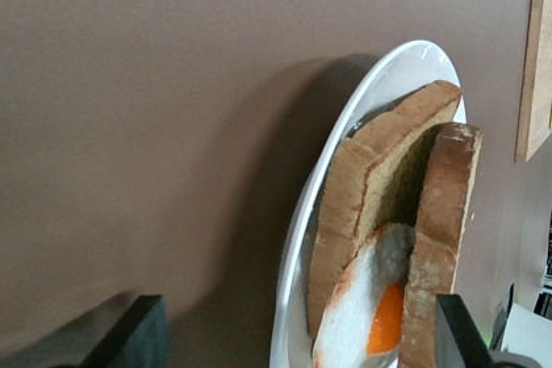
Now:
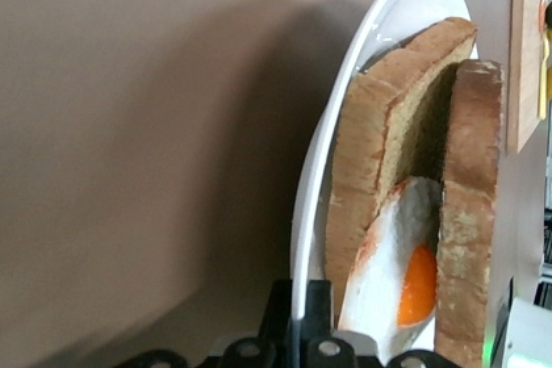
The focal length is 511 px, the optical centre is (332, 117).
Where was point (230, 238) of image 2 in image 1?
[254, 209]
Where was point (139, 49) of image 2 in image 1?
[191, 35]
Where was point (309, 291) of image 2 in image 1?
moved
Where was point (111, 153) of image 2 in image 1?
[162, 123]
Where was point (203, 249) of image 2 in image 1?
[230, 215]
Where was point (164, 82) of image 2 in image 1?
[209, 65]
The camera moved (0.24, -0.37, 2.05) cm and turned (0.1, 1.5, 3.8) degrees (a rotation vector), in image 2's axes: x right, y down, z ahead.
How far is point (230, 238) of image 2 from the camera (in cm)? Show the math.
Match in image 1: (254, 209)
Lens distortion: small
Corrected for the turn = (254, 209) rotated by (-0.1, -1.5, -3.8) degrees = (247, 216)
Parallax in y = 216 - 238 = -22 px
Pixels from centre = 216 - 117 = 99 px
Depth = (focal length * move down - pixels from centre * move ahead) / parallax = (511 * (-0.37) - 99 * 2.05) / (-22) = (-189.07 - 202.95) / (-22) = -392.02 / (-22) = 17.8 cm
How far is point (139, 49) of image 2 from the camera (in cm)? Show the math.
Match in image 1: (191, 35)
Lens distortion: small
Corrected for the turn = (191, 35) rotated by (-0.1, -1.5, -3.8) degrees = (171, 45)
Parallax in x = 171 - 139 = 32 px
Pixels from centre = 171 - 332 = -161 px
Depth = (focal length * move right - pixels from centre * move ahead) / parallax = (511 * 0.24 - (-161) * 2.05) / 32 = (122.64 - (-330.05)) / 32 = 452.69 / 32 = 14.1 cm
